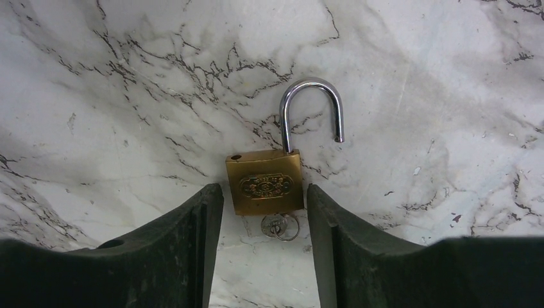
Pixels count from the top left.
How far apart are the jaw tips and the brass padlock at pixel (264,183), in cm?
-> 1.1 centimetres.
